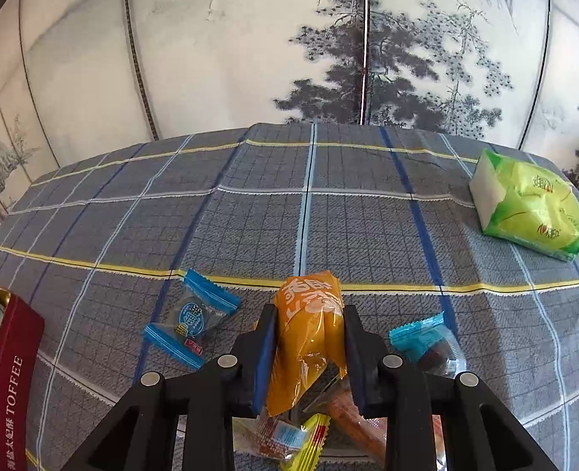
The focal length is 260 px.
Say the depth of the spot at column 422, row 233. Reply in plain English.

The spot at column 422, row 233 lies at roughly 202 millimeters from the camera.

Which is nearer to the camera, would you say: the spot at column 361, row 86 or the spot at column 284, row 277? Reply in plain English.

Between the spot at column 361, row 86 and the spot at column 284, row 277, the one more in the foreground is the spot at column 284, row 277.

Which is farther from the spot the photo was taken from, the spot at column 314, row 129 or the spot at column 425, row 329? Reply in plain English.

Of the spot at column 314, row 129 and the spot at column 425, row 329, the more remote from the camera is the spot at column 314, row 129.

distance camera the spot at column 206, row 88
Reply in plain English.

The estimated depth of the spot at column 206, row 88 from the camera is 477 millimeters.

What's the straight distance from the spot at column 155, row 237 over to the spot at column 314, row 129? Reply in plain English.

As the crow flies, the spot at column 155, row 237 to the spot at column 314, row 129 is 267 millimeters.

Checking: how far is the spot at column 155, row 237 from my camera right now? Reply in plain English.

The range from the camera to the spot at column 155, row 237 is 227 millimeters.

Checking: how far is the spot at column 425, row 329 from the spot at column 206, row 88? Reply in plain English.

The spot at column 425, row 329 and the spot at column 206, row 88 are 575 millimeters apart.

